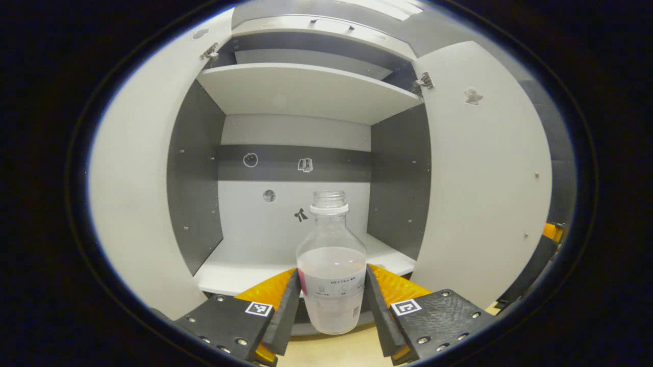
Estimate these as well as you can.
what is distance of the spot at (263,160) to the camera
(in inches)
Looking through the camera, the spot at (263,160) is about 18.1 in away.
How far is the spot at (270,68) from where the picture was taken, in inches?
The z-distance from the camera to the spot at (270,68) is 8.4 in.
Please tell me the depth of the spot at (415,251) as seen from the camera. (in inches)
From the viewpoint of this photo, the spot at (415,251) is 13.2 in away.
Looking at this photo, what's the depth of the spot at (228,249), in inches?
The estimated depth of the spot at (228,249) from the camera is 14.9 in.
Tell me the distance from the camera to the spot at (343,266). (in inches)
The camera depth at the spot at (343,266) is 4.2 in.
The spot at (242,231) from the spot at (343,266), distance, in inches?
The segment joining the spot at (242,231) and the spot at (343,266) has a length of 18.0 in.
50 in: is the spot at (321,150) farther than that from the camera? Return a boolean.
False
